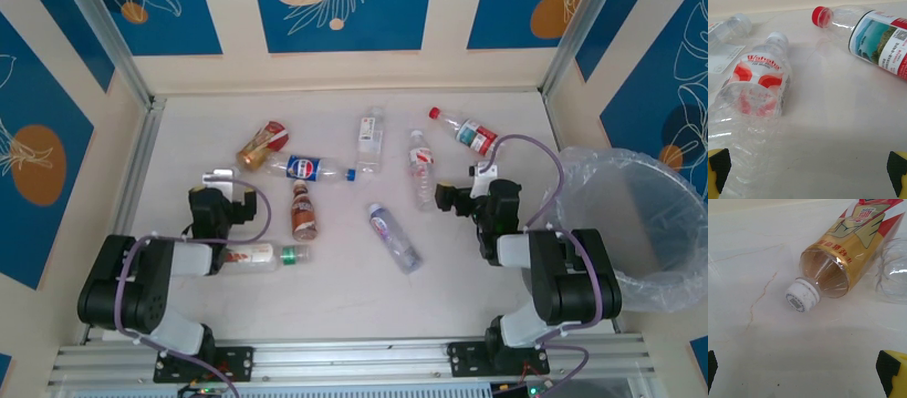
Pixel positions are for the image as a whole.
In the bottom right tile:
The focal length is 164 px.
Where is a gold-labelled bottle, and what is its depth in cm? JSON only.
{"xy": [854, 246], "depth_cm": 15.1}
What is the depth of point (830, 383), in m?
0.138
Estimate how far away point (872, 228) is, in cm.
16.1
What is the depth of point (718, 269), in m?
0.256
